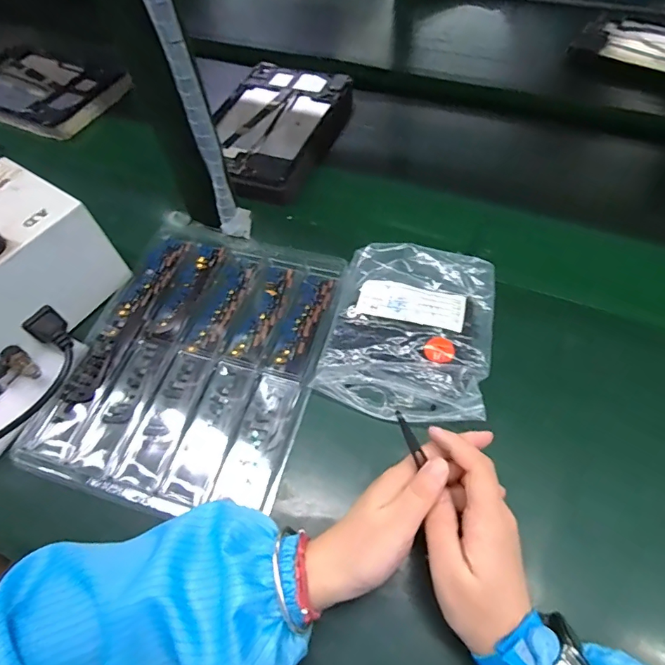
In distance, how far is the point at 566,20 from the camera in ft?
2.73

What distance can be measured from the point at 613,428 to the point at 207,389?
52.2 cm

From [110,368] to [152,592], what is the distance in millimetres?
214

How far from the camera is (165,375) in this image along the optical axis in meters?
0.40

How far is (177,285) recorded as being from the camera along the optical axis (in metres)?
0.45

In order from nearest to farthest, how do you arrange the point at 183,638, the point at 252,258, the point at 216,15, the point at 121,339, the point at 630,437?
1. the point at 183,638
2. the point at 121,339
3. the point at 252,258
4. the point at 630,437
5. the point at 216,15

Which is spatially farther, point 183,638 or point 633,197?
point 633,197

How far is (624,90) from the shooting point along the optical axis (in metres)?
0.85

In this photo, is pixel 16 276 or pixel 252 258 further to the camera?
pixel 252 258

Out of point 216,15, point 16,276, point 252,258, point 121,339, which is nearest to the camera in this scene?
point 16,276

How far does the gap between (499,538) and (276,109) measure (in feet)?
1.87

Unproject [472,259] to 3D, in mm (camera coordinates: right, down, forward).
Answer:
(137, -71, 428)

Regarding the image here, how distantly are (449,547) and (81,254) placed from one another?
1.312 ft

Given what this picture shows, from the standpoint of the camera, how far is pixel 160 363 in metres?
0.40

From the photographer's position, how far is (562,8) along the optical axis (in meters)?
0.82

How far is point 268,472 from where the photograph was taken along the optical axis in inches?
13.94

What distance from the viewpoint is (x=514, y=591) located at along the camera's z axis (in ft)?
0.82

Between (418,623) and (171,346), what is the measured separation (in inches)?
11.86

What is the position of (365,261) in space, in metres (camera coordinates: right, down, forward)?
(0.034, -0.072, 0.440)

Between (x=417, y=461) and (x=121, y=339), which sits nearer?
(x=417, y=461)

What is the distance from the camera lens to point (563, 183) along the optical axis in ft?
3.27

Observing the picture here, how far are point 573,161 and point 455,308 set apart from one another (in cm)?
78.7

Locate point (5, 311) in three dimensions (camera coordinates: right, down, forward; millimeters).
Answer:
(-285, -18, 382)
